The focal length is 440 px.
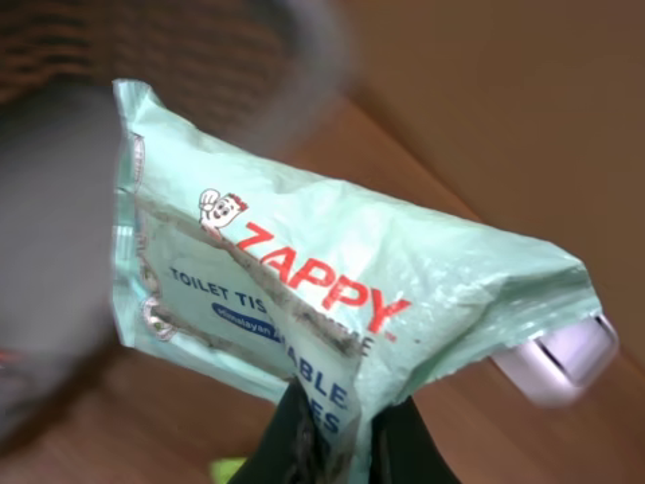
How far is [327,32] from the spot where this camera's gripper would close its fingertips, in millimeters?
247

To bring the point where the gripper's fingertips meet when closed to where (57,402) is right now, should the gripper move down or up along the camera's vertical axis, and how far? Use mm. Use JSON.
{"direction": "down", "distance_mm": 110}

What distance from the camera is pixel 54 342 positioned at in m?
0.384

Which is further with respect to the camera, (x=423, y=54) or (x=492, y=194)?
(x=492, y=194)

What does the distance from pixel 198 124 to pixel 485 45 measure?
0.310 m

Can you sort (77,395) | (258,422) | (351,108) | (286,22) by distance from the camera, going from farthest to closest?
(351,108) → (258,422) → (77,395) → (286,22)

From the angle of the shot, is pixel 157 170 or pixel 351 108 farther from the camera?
pixel 351 108

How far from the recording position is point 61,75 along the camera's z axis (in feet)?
1.456

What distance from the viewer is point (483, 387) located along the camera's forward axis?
0.537 metres

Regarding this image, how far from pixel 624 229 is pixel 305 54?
0.435m

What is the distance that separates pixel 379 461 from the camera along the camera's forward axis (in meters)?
0.062

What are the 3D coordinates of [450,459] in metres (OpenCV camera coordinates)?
(0.149, 0.251, 0.493)

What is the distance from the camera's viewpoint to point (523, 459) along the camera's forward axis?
0.518 m

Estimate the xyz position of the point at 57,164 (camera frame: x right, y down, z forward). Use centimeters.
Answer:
(-25.4, -7.4, 43.4)

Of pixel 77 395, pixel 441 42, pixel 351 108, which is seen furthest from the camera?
pixel 351 108

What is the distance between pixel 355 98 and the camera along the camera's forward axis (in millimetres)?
633

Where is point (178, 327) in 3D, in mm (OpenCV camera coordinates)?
(-38, 22, 117)

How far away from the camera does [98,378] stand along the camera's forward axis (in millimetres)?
419

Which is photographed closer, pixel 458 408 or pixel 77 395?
pixel 77 395

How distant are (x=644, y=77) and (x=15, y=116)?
1.939 feet

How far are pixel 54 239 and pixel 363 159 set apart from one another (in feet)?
1.236

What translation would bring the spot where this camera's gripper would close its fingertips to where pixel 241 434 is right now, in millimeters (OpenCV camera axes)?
(-86, 158, 343)

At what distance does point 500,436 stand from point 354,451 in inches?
21.43

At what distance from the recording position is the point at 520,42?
429mm

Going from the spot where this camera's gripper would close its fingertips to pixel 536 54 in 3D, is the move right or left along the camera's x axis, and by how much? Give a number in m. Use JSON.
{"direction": "right", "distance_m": 0.212}

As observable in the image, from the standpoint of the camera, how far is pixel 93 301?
0.404 meters

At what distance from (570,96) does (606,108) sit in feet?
0.121
